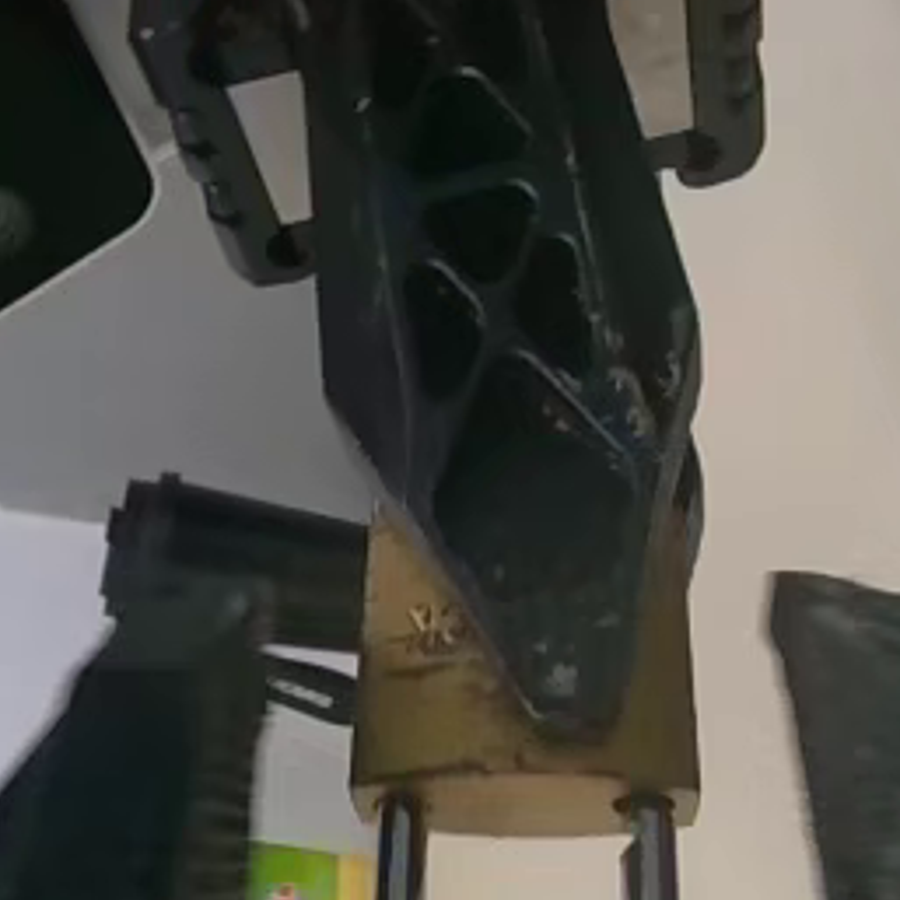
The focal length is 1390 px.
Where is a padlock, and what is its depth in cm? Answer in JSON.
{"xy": [450, 754], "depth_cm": 10.1}
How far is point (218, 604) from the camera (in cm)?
9.3
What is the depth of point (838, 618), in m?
0.091
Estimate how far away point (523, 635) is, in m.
0.099
